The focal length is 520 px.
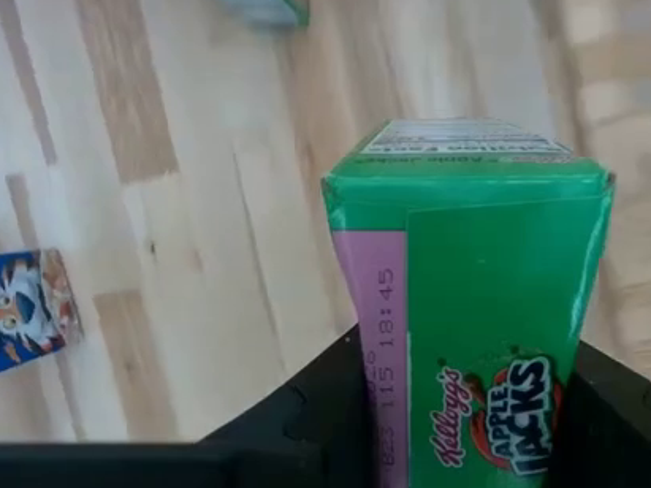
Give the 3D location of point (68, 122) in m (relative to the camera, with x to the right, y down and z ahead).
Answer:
(-0.191, -0.091, 0.417)

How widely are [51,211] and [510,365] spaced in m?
0.427

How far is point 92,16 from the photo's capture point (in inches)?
16.08

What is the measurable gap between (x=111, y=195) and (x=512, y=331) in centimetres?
39.5

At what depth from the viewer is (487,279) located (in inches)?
2.54

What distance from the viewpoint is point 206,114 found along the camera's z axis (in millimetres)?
393

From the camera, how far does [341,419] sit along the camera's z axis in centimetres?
6.7

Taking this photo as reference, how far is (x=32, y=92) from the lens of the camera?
1.385 feet

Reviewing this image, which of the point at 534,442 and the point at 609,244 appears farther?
the point at 609,244

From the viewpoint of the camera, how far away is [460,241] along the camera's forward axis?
6.3cm

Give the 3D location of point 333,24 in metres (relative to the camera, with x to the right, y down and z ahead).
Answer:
(0.007, -0.156, 0.368)

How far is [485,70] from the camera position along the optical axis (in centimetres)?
34.6

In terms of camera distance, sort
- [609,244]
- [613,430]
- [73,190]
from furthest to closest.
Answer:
1. [73,190]
2. [609,244]
3. [613,430]

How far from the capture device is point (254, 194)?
1.274 feet

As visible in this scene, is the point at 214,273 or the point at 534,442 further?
the point at 214,273

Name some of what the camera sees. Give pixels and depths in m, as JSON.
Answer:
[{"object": "green cereal box", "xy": [483, 266], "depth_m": 0.064}]

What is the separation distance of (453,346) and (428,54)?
1.068 ft

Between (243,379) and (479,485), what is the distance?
0.339 m
